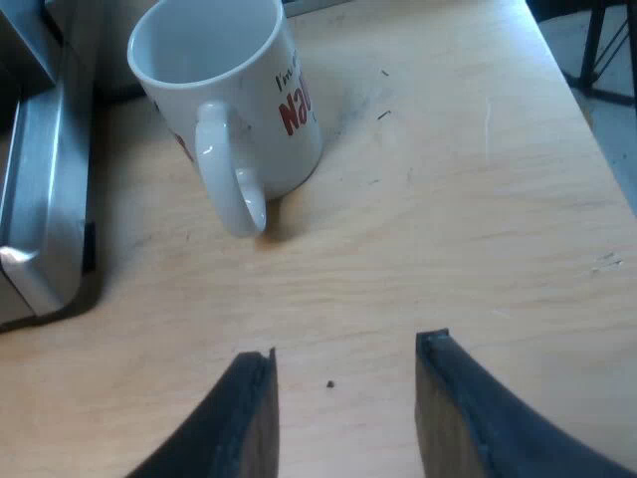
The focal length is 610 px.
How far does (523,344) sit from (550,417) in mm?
34

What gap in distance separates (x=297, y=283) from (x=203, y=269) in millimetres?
56

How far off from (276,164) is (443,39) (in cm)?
15.0

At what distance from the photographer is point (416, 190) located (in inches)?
13.04

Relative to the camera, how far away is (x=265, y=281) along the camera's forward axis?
321 millimetres

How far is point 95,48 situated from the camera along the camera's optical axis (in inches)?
15.51

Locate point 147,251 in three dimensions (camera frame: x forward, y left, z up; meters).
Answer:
(0.349, 0.103, -0.001)

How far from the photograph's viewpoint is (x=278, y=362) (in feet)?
0.967

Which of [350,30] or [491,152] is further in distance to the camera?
[350,30]

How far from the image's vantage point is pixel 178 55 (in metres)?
0.327

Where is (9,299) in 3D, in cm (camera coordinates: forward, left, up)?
(31.4, 16.3, -2.5)

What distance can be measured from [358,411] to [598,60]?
3.934ft

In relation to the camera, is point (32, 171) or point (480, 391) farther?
point (32, 171)

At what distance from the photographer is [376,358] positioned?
0.285m

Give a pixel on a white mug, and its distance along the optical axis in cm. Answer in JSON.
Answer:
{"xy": [232, 100], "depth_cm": 28.2}

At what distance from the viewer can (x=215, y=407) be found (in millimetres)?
103

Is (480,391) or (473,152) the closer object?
(480,391)

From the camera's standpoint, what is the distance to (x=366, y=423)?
27.0 cm
